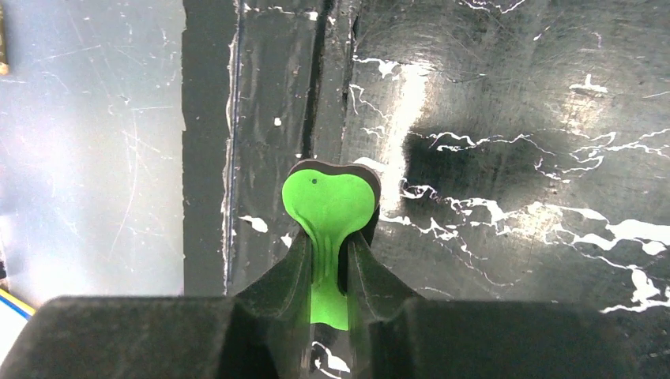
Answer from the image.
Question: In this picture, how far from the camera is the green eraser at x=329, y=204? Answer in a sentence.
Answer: Seen from the camera, the green eraser at x=329, y=204 lies at a depth of 0.126 meters.

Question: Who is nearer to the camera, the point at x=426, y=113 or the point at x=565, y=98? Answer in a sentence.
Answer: Depth-wise, of the point at x=426, y=113 and the point at x=565, y=98, the nearer is the point at x=565, y=98.

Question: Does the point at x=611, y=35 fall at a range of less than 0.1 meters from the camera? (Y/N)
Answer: N.

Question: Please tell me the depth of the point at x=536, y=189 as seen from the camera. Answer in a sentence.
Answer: From where the picture was taken, the point at x=536, y=189 is about 0.196 meters away.

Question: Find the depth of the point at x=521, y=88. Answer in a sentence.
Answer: Relative to the camera, the point at x=521, y=88 sits at a depth of 0.186 meters.

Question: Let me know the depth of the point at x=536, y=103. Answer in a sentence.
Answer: The point at x=536, y=103 lies at roughly 0.185 meters from the camera.

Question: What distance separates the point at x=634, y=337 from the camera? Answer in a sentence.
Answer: Along the camera's viewing axis, the point at x=634, y=337 is 0.194 meters out.

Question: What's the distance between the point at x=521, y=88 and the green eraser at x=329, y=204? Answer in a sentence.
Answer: The distance from the point at x=521, y=88 to the green eraser at x=329, y=204 is 0.136 meters.

